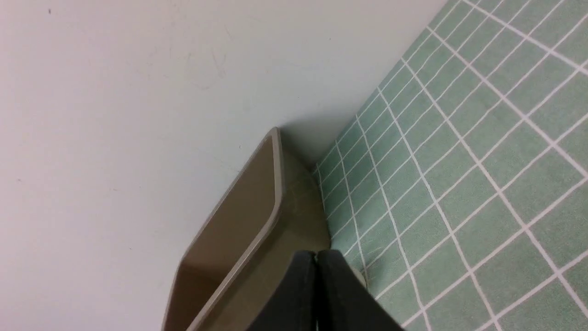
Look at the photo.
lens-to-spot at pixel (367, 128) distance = 553 mm
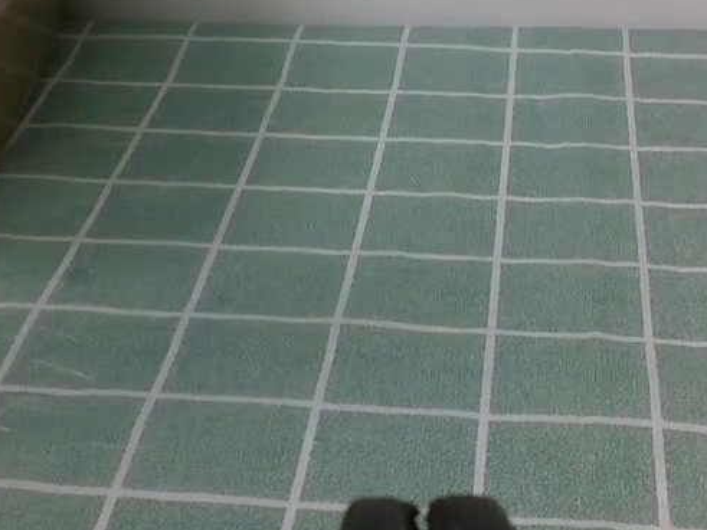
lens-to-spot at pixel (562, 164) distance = 493 mm
